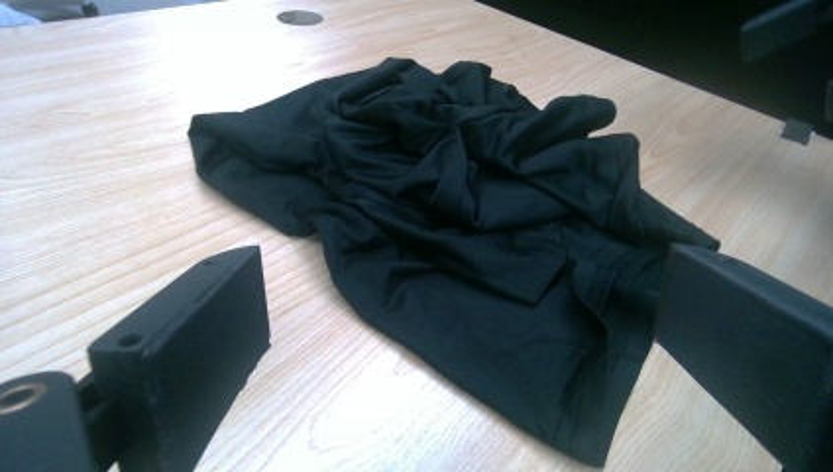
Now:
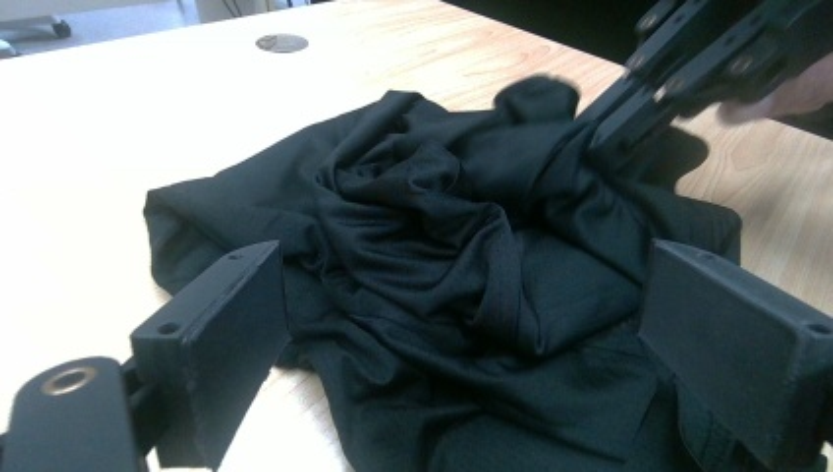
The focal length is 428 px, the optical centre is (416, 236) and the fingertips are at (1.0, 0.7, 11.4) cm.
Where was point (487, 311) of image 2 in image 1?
[439, 193]
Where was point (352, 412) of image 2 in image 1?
[340, 259]
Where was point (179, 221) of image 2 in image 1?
[216, 139]
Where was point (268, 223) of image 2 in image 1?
[284, 140]
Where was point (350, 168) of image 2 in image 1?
[352, 104]
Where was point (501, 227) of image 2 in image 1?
[456, 139]
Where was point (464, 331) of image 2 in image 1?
[426, 214]
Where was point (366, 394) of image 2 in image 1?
[351, 248]
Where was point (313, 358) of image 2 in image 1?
[314, 223]
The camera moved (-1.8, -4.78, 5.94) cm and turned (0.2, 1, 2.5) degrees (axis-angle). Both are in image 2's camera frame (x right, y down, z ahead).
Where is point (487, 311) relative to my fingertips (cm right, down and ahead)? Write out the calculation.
Match in image 1: (439, 193)
Lens distortion: small
Without the rotation = (439, 193) rotated by (-0.2, -1, -2.5) degrees = (430, 194)
Shift in y = 194 − 311 = -117 px
Pixels from centre = 194 − 236 = -42 px
Depth = (focal length × move down − pixels from centre × move ahead) ÷ shift = (428 × (-4.78) − (-42) × 5.94) ÷ (-117) = (-2045.84 − (-249.48)) ÷ (-117) = -1796.36 ÷ (-117) = 15.4 cm
Right of the camera = (x − centre x) × depth ÷ focal length = (487 − 416) × 15.4 ÷ 428 = 2.6 cm
Down from the camera = (y − centre y) × depth ÷ focal length = (311 − 236) × 15.4 ÷ 428 = 2.7 cm
From the fingertips = (right, down, depth) − fingertips = (2.6, 2.7, 15.4) − (1.0, 0.7, 11.4) = (1.6, 2.0, 4.0) cm
Between the fingers? no
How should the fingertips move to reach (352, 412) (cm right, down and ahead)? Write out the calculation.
Match in image 1: (340, 259)
Lens distortion: small
Without the rotation = (340, 259) rotated by (-0.2, -1, -2.5) degrees = (333, 264)
Shift in y = 264 − 412 = -148 px
Pixels from centre = 264 − 236 = 28 px
Depth = (focal length × move down − pixels from centre × move ahead) ÷ shift = (428 × (-4.78) − 28 × 5.94) ÷ (-148) = (-2045.84 − 166.32) ÷ (-148) = -2212.16 ÷ (-148) = 14.9 cm
Right of the camera = (x − centre x) × depth ÷ focal length = (352 − 416) × 14.9 ÷ 428 = -2.2 cm
Down from the camera = (y − centre y) × depth ÷ focal length = (412 − 236) × 14.9 ÷ 428 = 6.1 cm
From the fingertips = (right, down, depth) − fingertips = (-2.2, 6.1, 14.9) − (1.0, 0.7, 11.4) = (-3.2, 5.4, 3.5) cm
Between the fingers? no
